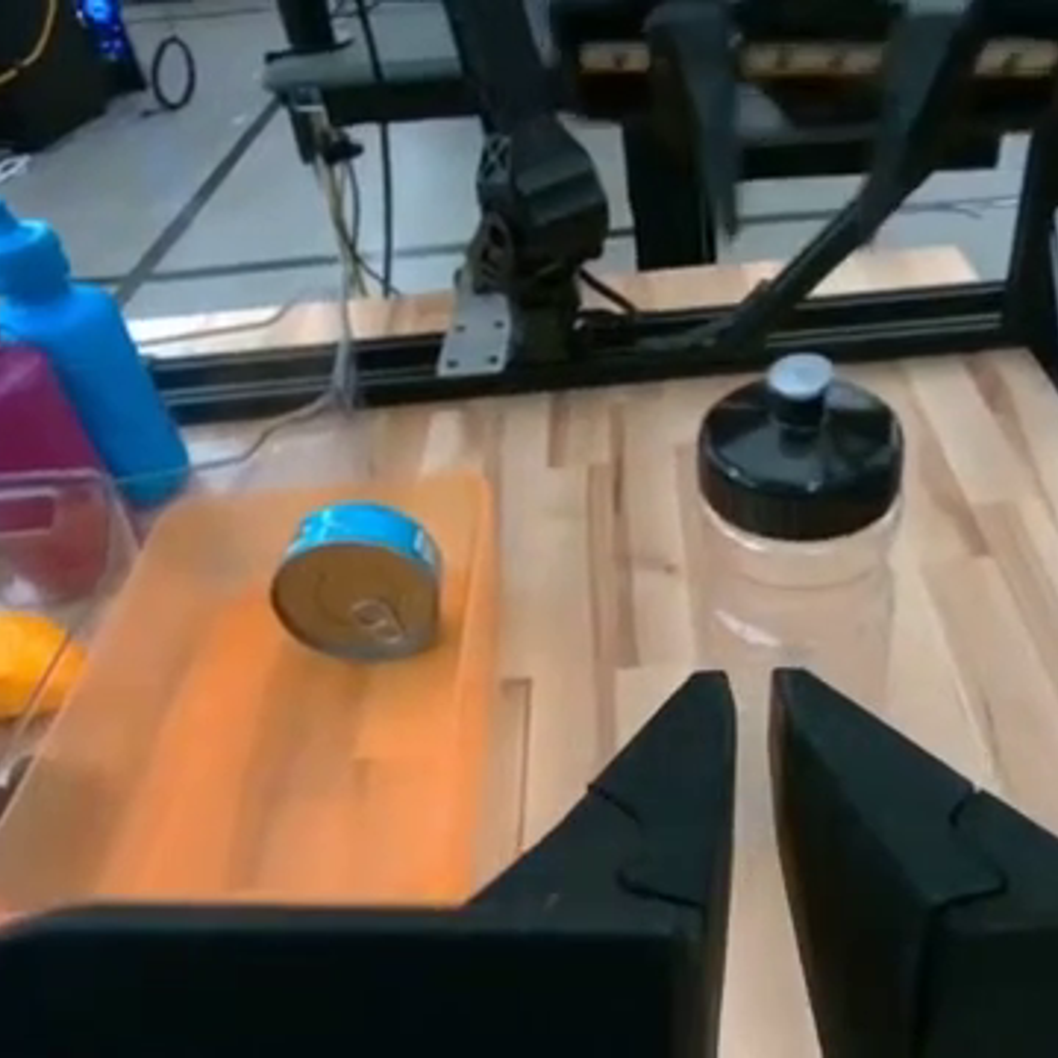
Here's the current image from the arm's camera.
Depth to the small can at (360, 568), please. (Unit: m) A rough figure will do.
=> 0.48 metres
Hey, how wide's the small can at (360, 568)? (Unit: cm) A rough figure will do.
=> 8 centimetres
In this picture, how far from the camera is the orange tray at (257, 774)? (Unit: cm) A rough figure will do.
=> 47 centimetres
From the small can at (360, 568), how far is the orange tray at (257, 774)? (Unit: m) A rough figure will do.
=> 0.11 metres
